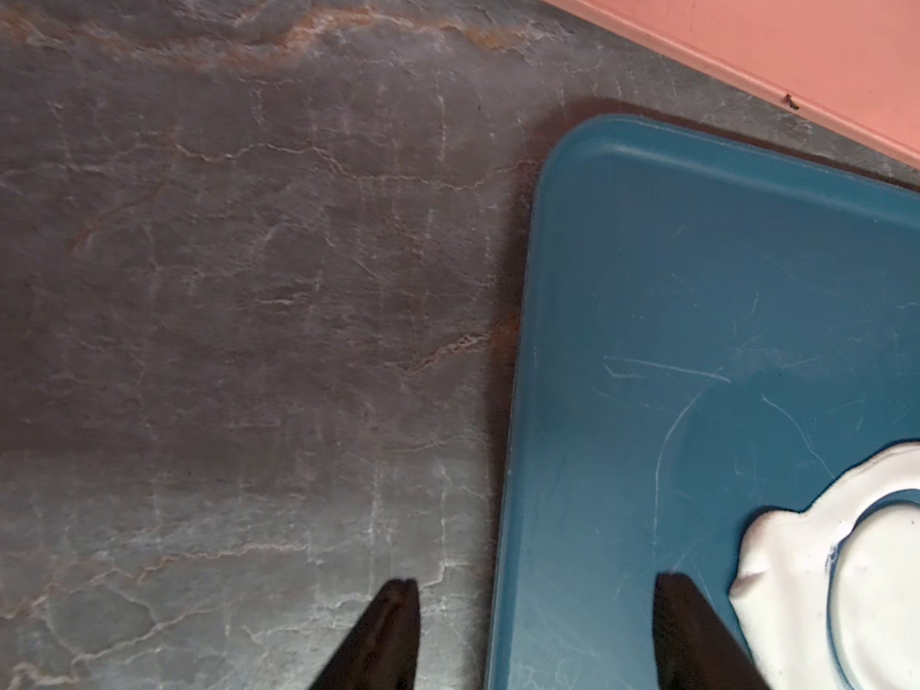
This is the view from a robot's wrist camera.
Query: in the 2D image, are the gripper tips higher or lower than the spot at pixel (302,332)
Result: lower
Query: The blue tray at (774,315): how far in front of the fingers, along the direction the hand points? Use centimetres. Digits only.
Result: 11.8
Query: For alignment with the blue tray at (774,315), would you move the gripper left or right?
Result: right
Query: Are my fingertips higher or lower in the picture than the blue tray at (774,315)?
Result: lower
